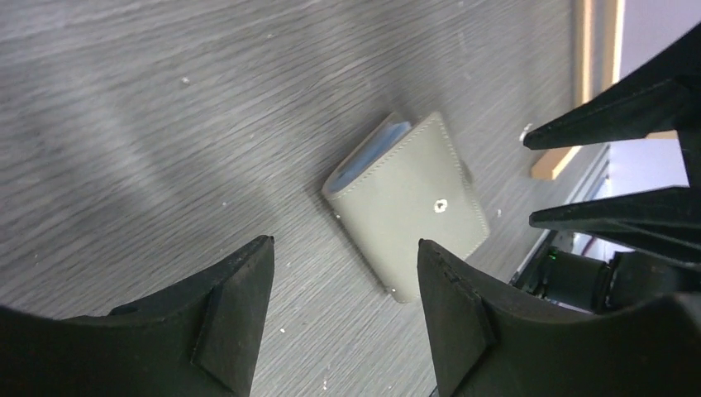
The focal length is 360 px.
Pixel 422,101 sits 24 cm from the camera.
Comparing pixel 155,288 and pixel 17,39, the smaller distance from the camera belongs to pixel 17,39.
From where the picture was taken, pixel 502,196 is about 35 cm away.
